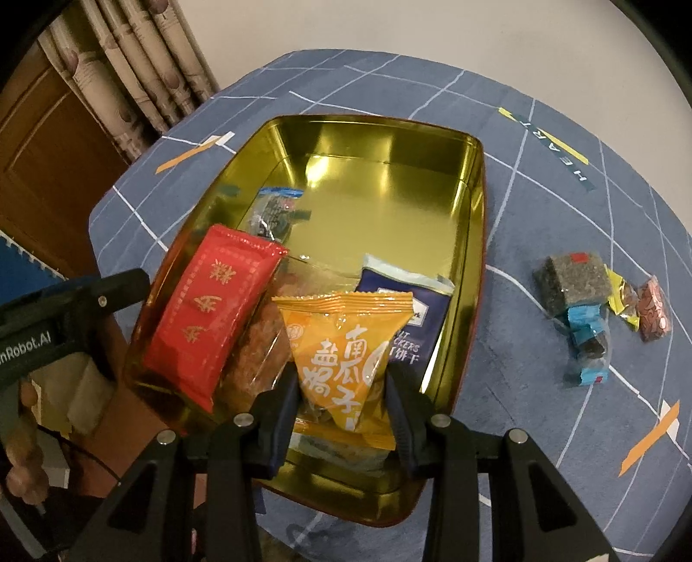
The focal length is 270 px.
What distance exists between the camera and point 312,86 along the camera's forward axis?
0.284m

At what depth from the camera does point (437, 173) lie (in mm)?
191

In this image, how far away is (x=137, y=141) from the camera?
0.599 meters

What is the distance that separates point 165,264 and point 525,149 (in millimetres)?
343

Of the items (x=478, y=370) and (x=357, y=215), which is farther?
(x=357, y=215)

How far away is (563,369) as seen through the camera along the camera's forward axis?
125 millimetres

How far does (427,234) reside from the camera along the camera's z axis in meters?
0.175

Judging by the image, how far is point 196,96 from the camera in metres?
0.662

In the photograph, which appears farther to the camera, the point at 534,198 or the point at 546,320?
the point at 534,198

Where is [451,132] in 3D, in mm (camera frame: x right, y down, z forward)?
(78, -118, 149)

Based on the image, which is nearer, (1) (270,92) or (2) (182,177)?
(2) (182,177)

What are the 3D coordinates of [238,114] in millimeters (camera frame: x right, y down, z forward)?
(-149, -270, 298)

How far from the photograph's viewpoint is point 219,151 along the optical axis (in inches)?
9.62

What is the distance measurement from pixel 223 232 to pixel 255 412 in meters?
0.124

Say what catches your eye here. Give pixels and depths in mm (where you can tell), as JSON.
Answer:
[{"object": "red packet", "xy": [208, 311], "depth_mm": 138}, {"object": "grey speckled block", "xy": [567, 281], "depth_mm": 123}, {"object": "orange packet", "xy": [346, 346], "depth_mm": 109}, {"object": "dark blue cracker packet", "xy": [424, 311], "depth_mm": 138}, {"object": "open gold-lined tin", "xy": [472, 182]}]

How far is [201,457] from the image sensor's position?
6.0 cm

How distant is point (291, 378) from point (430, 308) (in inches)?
3.23

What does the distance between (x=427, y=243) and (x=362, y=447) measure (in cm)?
13.3
